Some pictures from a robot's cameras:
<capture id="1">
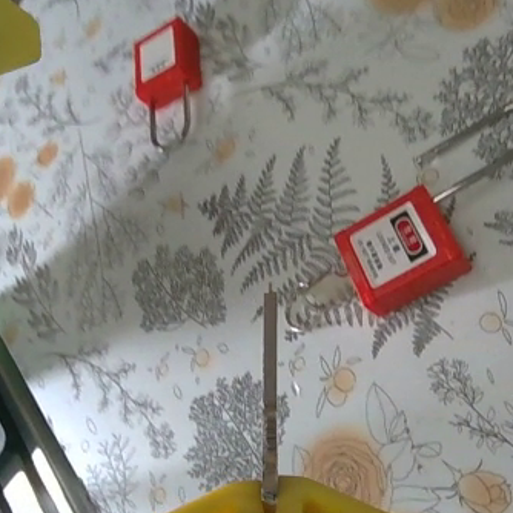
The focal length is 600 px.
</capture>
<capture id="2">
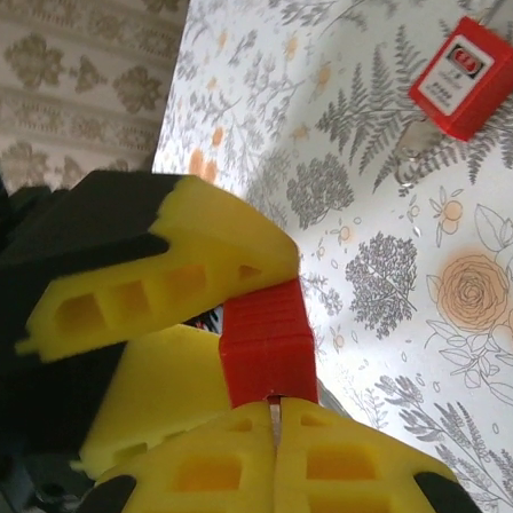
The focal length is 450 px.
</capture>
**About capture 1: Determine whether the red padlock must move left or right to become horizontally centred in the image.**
Right

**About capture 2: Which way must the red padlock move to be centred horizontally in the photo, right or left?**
Left

